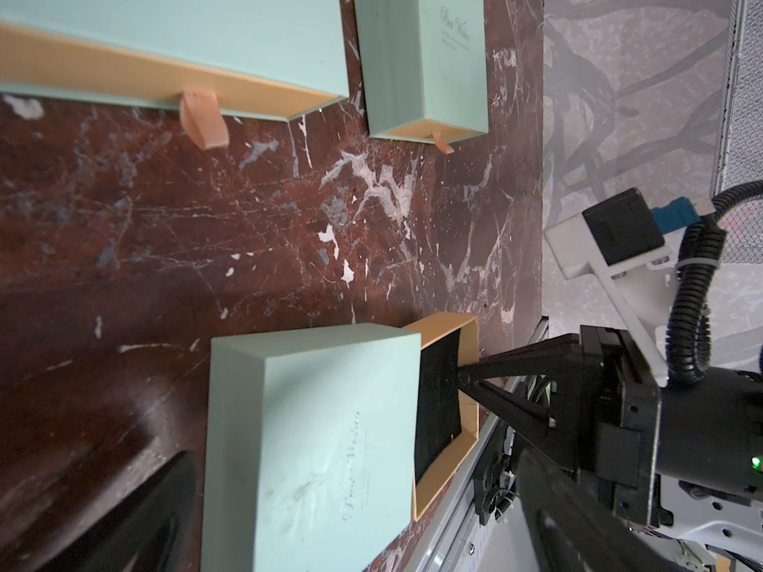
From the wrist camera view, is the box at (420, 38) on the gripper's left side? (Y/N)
N
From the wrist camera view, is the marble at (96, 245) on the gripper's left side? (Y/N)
Y
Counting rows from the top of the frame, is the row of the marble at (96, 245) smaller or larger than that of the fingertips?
The row number is smaller for the marble at (96, 245).
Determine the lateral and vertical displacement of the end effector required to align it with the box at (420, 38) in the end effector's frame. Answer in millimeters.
To center the box at (420, 38) on the tool axis, the gripper moves 30 mm to the right and 117 mm up.
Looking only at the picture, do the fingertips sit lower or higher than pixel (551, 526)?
In the picture, the fingertips appear higher than pixel (551, 526).
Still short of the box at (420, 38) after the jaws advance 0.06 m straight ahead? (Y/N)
Y
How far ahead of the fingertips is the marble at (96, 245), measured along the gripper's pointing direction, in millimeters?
Looking down the gripper's axis, the fingertips are behind the marble at (96, 245) by 24 mm.
